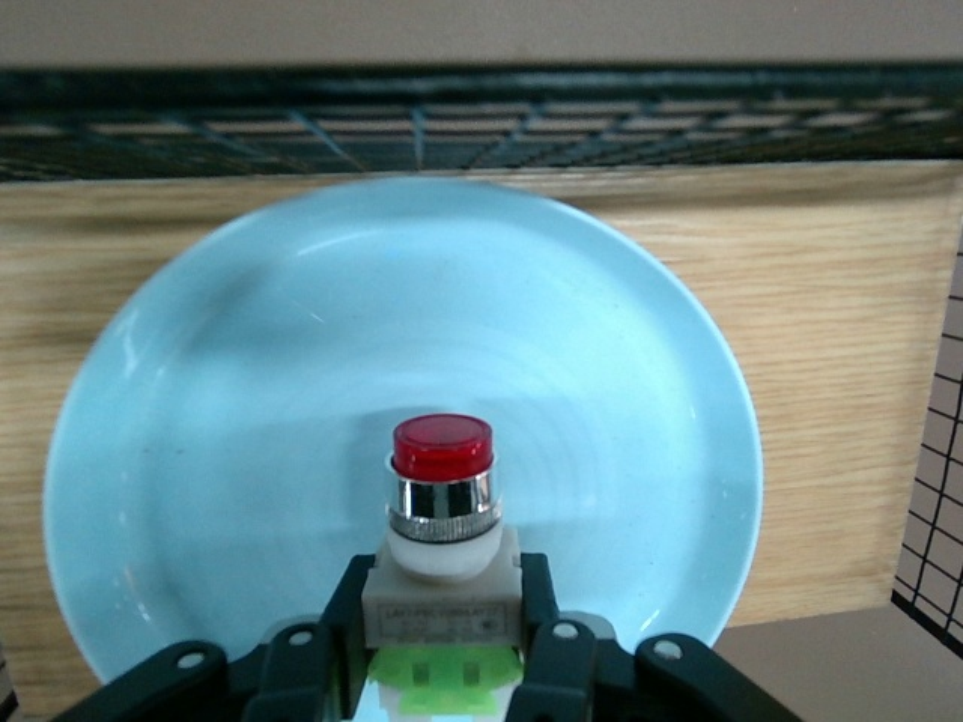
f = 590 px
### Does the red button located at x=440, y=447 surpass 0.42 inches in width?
Yes.

